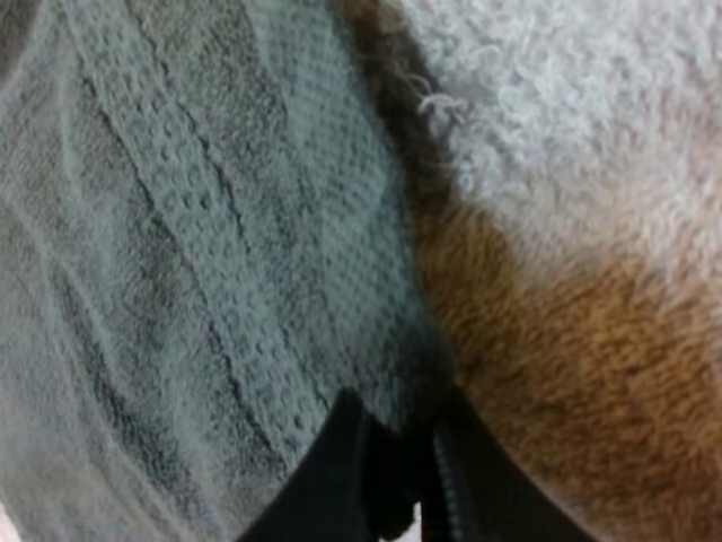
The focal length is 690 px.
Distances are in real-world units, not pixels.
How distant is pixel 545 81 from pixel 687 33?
0.066ft

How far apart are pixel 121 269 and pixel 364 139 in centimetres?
8.1

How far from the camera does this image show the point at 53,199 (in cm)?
17.7

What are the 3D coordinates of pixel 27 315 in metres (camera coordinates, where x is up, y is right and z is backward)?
(-0.010, -0.099, -0.202)

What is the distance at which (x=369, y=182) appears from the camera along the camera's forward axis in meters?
0.112

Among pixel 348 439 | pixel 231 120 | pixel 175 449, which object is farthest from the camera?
pixel 175 449

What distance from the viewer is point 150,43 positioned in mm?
139

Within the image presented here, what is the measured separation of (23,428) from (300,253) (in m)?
0.150

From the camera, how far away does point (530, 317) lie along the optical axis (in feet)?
0.375

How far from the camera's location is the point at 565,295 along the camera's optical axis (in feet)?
0.359

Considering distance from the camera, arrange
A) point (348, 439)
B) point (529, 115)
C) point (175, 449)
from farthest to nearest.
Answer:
point (175, 449) → point (529, 115) → point (348, 439)

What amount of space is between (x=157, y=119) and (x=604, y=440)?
107 mm

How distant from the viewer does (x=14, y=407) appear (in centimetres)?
22.5

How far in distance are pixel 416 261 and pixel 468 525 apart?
5.5cm

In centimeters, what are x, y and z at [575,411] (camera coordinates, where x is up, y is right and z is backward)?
(-2.1, 3.4, -11.4)

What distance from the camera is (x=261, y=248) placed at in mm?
134

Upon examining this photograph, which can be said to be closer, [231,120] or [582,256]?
[582,256]

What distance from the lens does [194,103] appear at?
136 millimetres

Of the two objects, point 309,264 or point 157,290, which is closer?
point 309,264

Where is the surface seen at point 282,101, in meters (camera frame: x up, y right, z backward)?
(0.032, -0.015, -0.121)

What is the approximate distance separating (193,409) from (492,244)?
0.085 m

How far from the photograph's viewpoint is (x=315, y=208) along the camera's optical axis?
122 millimetres

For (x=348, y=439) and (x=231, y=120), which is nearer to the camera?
(x=348, y=439)
